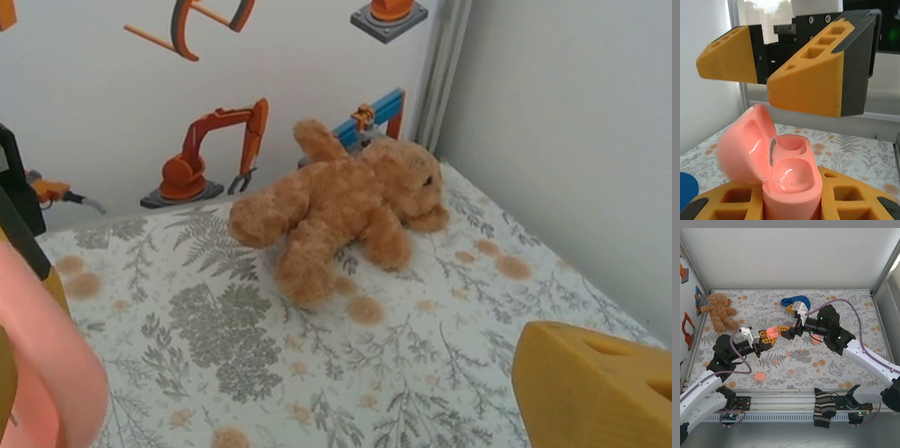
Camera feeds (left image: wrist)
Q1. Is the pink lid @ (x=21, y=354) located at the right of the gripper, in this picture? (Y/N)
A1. N

